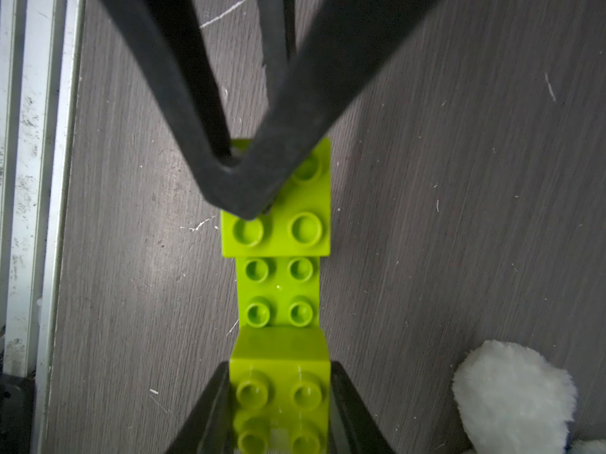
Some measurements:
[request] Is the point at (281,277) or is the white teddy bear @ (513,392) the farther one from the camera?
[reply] white teddy bear @ (513,392)
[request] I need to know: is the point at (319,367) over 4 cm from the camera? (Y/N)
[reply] Y
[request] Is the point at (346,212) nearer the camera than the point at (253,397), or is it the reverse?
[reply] point at (253,397)
